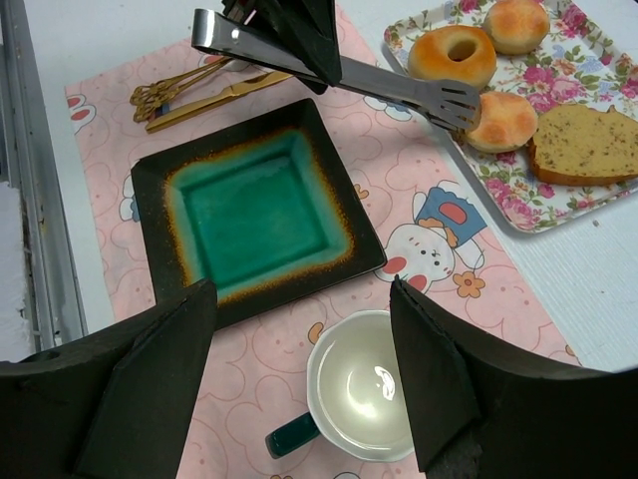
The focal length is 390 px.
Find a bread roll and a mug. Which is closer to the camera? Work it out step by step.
Bread roll: pixel (503, 120), depth ≈ 36.4 cm
Mug: pixel (361, 387), depth ≈ 31.2 cm
Comparison: 31.2 < 36.4
Closer to the camera: mug
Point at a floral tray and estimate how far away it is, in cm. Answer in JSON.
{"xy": [518, 212], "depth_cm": 36.9}
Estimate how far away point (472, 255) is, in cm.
35.8
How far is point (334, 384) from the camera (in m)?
0.275
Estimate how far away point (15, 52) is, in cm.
53.5
